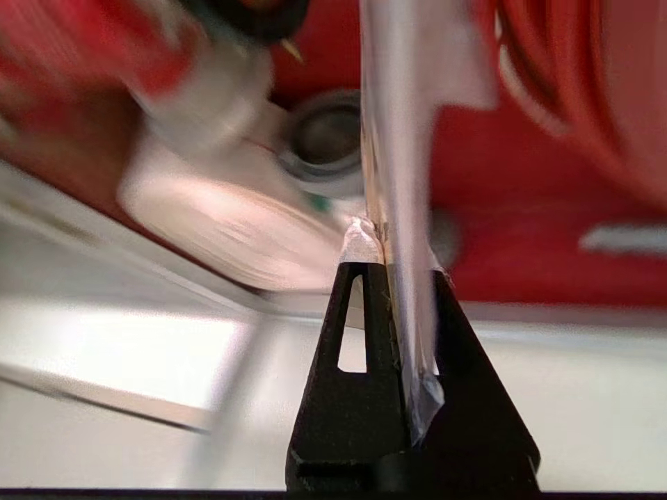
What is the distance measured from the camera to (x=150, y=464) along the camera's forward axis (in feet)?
2.26

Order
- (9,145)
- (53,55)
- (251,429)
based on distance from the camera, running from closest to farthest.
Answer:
(53,55)
(9,145)
(251,429)

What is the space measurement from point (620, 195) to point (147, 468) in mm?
734

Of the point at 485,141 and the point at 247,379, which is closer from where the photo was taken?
the point at 485,141

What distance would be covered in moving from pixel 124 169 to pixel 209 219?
9.5 centimetres

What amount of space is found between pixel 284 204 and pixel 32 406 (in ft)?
2.60

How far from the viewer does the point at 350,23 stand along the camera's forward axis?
0.35m

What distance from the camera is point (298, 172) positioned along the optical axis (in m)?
0.38

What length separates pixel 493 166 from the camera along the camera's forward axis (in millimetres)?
470

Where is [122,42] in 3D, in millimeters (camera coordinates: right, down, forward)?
(-110, -108, 239)

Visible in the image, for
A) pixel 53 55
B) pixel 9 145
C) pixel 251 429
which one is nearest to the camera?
pixel 53 55

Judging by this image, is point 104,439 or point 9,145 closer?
point 9,145

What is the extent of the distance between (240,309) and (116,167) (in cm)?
23.7

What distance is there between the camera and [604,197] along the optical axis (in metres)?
0.47

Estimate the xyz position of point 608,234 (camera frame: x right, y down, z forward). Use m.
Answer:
(0.267, -0.016, 0.431)

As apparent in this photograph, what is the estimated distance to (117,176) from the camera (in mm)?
438

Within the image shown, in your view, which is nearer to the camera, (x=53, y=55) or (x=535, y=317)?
(x=53, y=55)

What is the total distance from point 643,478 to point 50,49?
517 millimetres

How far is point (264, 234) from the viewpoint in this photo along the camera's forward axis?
0.46m

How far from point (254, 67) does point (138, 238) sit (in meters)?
0.23

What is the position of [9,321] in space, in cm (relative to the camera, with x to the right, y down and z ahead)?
(-69.5, 15.4, 99.4)

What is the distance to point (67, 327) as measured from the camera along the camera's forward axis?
2.915 feet

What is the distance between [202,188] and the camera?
0.39m
